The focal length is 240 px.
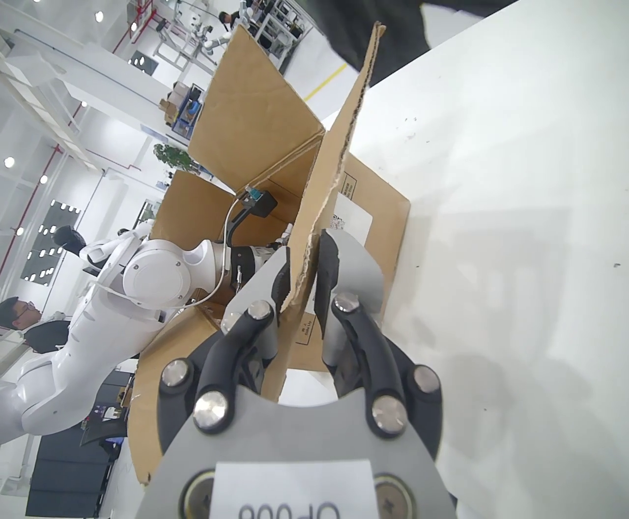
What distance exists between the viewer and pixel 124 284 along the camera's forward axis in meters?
0.27

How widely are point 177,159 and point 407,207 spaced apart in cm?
744.7

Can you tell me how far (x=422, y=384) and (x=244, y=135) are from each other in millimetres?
337

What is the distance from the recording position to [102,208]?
260.75 inches

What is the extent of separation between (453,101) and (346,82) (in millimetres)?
2228

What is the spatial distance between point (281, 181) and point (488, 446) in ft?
1.25

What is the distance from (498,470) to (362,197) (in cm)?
27.1

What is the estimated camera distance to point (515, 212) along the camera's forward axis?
0.708ft

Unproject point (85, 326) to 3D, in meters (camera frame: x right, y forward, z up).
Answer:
(-0.298, 0.305, -0.104)

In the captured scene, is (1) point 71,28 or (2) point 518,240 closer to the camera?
(2) point 518,240

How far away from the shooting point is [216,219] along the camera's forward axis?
41.9cm

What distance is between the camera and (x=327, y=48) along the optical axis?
2.90 m

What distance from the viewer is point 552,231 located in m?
0.19

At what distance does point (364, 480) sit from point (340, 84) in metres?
2.74

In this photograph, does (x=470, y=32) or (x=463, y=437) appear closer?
(x=463, y=437)

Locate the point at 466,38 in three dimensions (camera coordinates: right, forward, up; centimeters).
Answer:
(25.3, 33.4, 33.1)

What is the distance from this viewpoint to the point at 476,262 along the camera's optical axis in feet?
0.75

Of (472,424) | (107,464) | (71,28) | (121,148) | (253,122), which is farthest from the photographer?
(121,148)

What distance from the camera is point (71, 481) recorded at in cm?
329.9

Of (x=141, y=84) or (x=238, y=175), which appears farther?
(x=141, y=84)

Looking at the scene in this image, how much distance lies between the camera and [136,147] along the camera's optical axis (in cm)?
668.5

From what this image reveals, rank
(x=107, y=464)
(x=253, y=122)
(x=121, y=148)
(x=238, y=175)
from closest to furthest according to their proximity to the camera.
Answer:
(x=253, y=122) < (x=238, y=175) < (x=107, y=464) < (x=121, y=148)

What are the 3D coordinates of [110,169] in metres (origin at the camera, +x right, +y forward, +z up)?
(-5.778, 6.753, 2.394)
